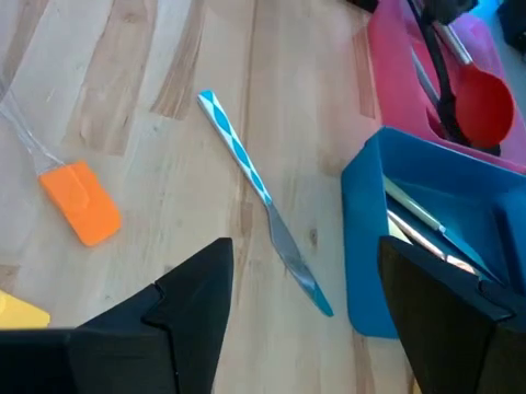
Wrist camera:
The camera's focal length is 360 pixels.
Estimate how far the pink tray near <401, 60> sits to the left or right of the gripper tips. Report lengths in inches. Round it. Say it as you would aloud.
five inches right
I want to know the distance between the gripper fingertips and the red spoon near <479, 105>. Report lengths in inches. Round it. Say it as you would aloud.
eighteen inches
How far is the pink tray near <401, 60> from the tool's pointing line, up or down, in the wrist camera image, in inches? Round it. Say it as you would aloud.
two inches up
Please estimate the fingertips' distance from the blue striped knife near <243, 159>. Report lengths in inches. Round it. Say it as you would aloud.
nine inches
What's the along-axis gap between the gripper tips and the pink tray near <401, 60>, in inches? Round it. Say it as you would aloud.
fourteen inches
